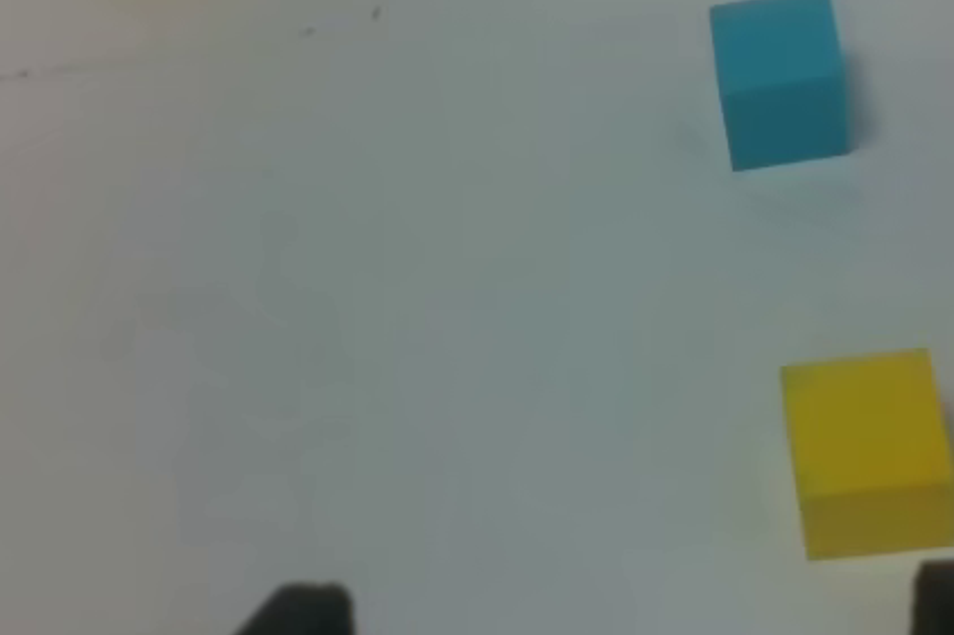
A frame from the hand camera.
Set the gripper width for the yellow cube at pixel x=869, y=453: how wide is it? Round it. 4 cm
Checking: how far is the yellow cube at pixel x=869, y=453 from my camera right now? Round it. 35 cm
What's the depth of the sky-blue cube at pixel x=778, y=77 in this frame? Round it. 43 cm
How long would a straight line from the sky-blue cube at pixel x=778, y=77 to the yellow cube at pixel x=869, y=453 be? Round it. 13 cm
